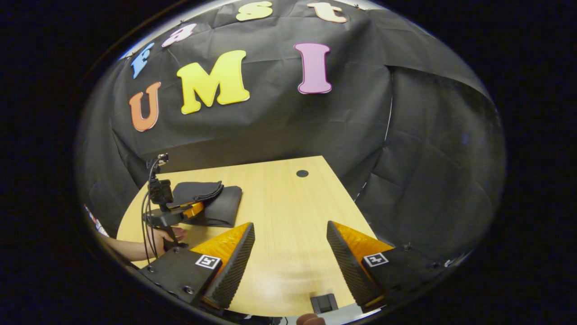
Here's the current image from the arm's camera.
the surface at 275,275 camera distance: 25.0 cm
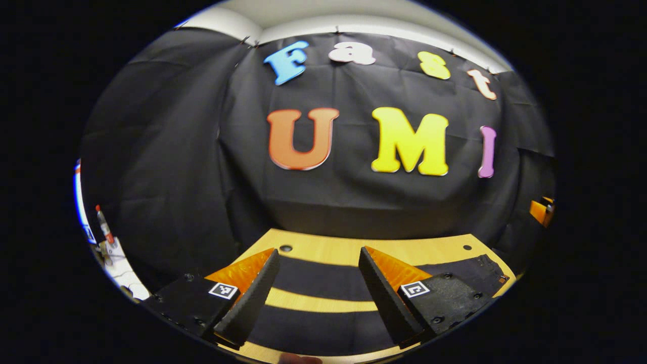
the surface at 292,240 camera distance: 63.2 cm
